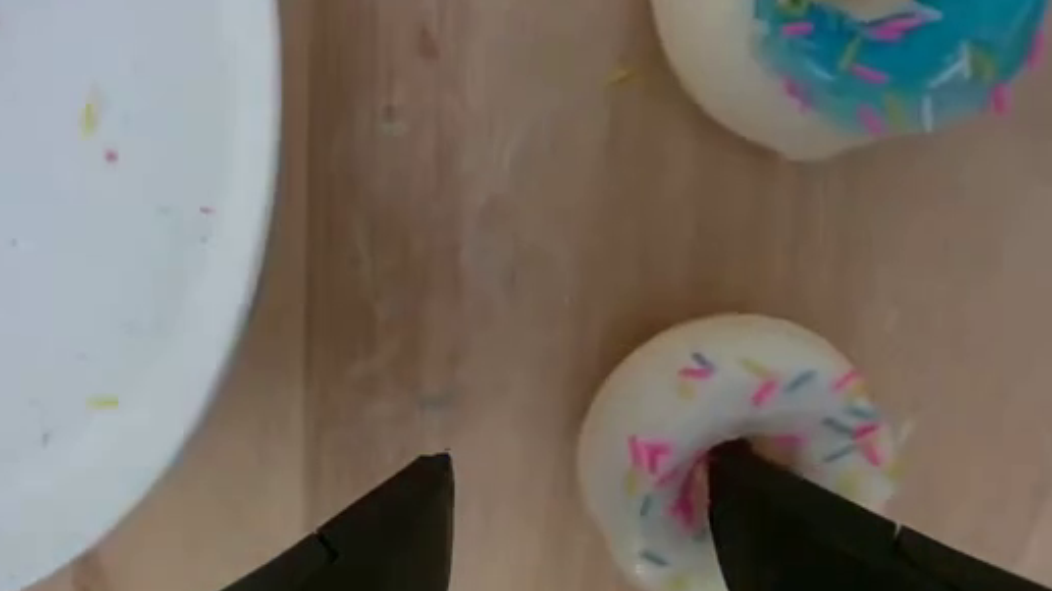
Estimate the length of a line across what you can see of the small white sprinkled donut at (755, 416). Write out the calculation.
True span ~ 4.7 cm
Opposite edges: (600, 531), (854, 368)
Span in the image = sqrt((854 - 600)**2 + (531 - 368)**2) = 302 px
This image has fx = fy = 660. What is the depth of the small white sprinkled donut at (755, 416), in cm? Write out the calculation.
Depth = focal length * true span / span in the image = 660 * 4.7 / 302 = 10.3 cm
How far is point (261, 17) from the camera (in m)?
0.09
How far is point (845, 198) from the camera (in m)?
0.10
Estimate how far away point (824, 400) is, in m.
0.10
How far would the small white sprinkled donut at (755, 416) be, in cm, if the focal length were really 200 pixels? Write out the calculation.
Depth = focal length * true span / span in the image = 200 * 4.7 / 302 = 3.1 cm
